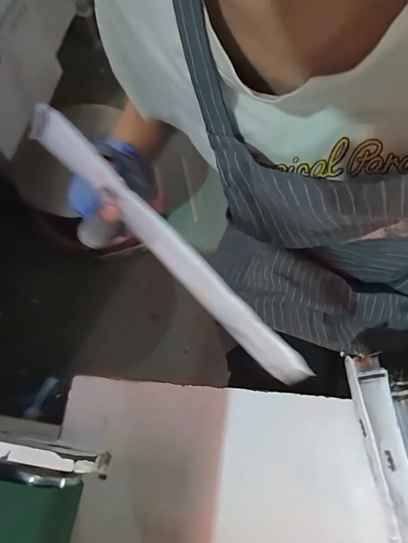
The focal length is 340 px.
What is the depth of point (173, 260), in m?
0.257
